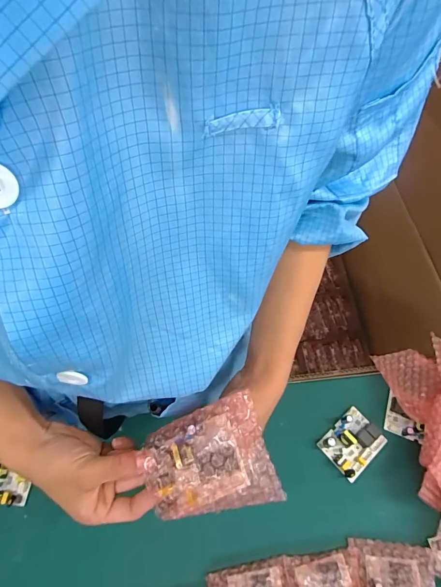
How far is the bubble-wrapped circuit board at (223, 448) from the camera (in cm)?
30.9
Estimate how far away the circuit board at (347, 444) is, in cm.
49.4
